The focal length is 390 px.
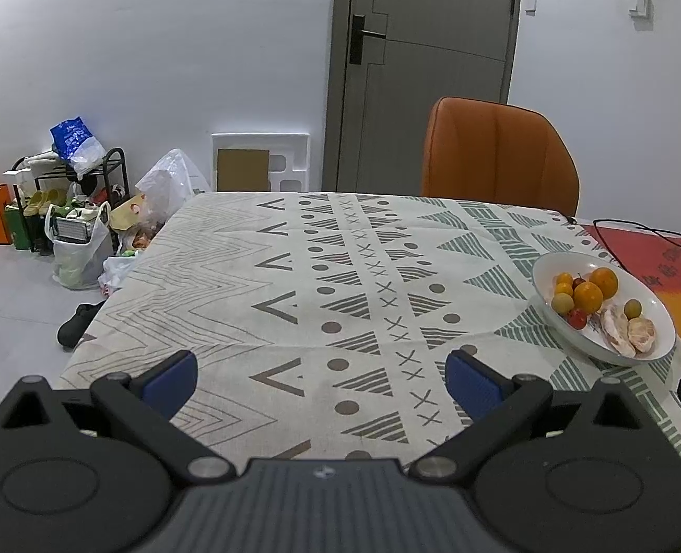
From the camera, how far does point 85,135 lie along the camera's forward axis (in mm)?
1503

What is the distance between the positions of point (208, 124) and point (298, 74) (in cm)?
47.4

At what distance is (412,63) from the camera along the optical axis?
1558mm

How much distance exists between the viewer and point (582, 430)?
2.53 inches

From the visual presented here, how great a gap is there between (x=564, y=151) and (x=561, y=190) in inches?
4.27

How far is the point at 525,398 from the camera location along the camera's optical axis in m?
0.084

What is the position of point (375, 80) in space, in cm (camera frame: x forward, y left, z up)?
(159.3, -16.6, 88.1)

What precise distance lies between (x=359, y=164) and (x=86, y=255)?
132.5 cm

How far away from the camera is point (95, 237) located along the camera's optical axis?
1.410 m

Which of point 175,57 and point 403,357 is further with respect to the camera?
point 175,57

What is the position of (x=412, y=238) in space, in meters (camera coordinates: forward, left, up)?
(0.515, -0.097, 0.051)

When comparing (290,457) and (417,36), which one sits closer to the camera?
(290,457)

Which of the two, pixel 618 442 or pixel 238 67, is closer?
pixel 618 442

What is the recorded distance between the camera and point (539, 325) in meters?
0.376

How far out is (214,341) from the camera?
1.073 ft

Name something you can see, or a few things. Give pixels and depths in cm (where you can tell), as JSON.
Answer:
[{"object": "white plate", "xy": [661, 315]}, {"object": "rack", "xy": [118, 159], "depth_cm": 160.7}, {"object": "orange chair", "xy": [500, 156], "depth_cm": 89.2}]

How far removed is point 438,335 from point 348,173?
1565 mm

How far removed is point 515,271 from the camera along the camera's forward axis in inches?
18.43
